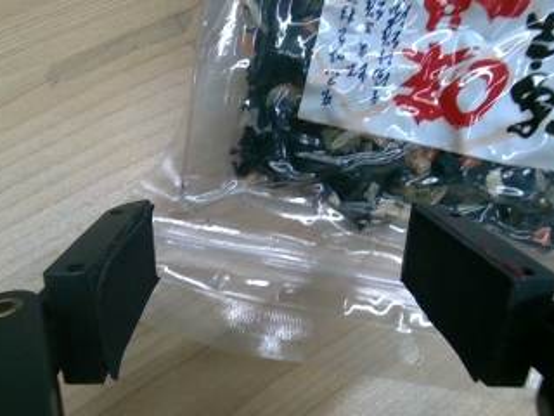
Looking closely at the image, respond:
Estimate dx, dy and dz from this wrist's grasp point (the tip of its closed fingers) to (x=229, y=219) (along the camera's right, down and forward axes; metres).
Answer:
(-0.016, -0.003, 0.013)

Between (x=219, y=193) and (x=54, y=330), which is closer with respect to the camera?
(x=54, y=330)

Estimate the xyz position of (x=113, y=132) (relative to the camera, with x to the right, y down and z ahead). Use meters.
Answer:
(-0.059, -0.027, 0.129)

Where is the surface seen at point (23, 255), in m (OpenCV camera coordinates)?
(-0.080, 0.015, 0.110)

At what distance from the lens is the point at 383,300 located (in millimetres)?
126

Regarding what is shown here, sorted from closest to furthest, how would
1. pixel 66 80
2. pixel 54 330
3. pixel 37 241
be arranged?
pixel 54 330
pixel 37 241
pixel 66 80

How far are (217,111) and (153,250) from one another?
68mm

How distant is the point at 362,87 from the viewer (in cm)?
12.6

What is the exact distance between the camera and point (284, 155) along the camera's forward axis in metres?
0.130

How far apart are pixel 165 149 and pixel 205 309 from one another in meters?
0.057

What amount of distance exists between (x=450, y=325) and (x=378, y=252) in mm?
49

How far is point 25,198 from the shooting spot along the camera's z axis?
116mm

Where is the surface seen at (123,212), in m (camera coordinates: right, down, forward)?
(-0.035, 0.001, 0.083)

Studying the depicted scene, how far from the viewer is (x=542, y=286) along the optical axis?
2.68 inches

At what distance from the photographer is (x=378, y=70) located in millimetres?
125

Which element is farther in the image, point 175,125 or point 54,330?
point 175,125

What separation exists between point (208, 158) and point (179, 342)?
6.2cm

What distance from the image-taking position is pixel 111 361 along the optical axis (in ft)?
0.218

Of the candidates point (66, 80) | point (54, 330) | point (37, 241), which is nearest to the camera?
point (54, 330)

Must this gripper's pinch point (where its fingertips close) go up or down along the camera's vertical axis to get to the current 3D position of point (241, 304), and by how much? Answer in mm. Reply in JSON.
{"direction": "down", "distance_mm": 24}

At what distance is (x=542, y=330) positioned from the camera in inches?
2.73

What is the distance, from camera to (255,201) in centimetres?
13.0

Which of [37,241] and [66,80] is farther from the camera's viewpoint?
[66,80]

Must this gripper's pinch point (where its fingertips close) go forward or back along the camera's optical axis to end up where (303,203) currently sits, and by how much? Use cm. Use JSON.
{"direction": "forward", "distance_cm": 1.9}

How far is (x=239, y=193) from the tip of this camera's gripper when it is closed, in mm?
24

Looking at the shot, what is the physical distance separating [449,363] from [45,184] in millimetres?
143

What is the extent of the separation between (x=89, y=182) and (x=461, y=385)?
13.7 centimetres
